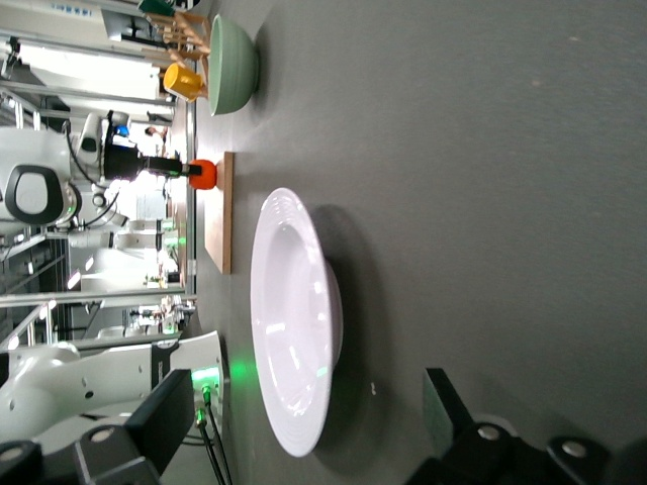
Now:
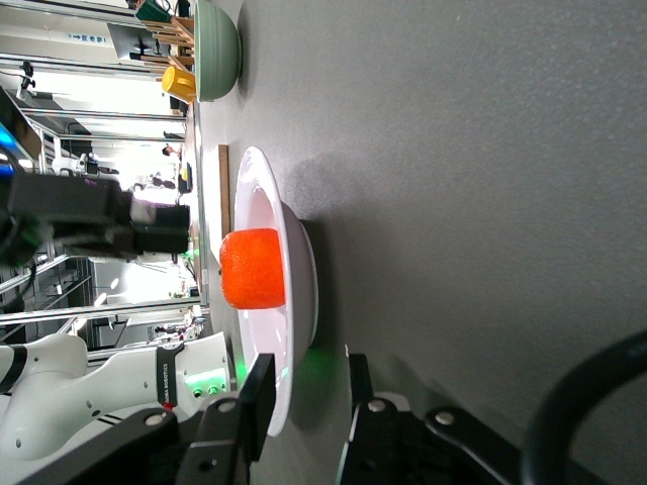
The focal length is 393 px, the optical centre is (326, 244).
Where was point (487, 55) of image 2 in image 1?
[533, 190]
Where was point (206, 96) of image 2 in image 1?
[222, 110]
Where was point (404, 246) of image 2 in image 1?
[441, 314]
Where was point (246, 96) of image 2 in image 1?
[262, 114]
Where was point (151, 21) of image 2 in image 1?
[154, 14]
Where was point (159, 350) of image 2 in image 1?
[153, 348]
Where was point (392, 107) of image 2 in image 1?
[437, 195]
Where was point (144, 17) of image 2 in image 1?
[147, 9]
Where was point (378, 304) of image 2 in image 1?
[409, 354]
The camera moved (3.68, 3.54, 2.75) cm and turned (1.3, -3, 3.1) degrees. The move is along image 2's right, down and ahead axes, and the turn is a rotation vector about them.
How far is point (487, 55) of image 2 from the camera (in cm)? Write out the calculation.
In image 1: (533, 190)
Lens distortion: small
With the camera's turn undone = (533, 190) rotated by (-1.3, 3, -3.1) degrees = (556, 186)
Parallax in y = 186 - 55 = 131 px
Pixels from centre = 186 - 244 = -58 px
Depth = (focal length * move down - pixels from centre * move ahead) / parallax = (393 * 3.54 - (-58) * 2.75) / 131 = (1391.22 - (-159.5)) / 131 = 1550.72 / 131 = 11.8 cm
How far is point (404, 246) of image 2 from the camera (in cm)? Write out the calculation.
In image 1: (441, 314)
Lens distortion: small
With the camera's turn undone = (441, 314) rotated by (-1.3, 3, -3.1) degrees = (468, 317)
Parallax in y = 317 - 246 = 71 px
Pixels from centre = 317 - 244 = 73 px
Depth = (focal length * move down - pixels from centre * move ahead) / parallax = (393 * 3.54 - 73 * 2.75) / 71 = (1391.22 - 200.75) / 71 = 1190.47 / 71 = 16.8 cm
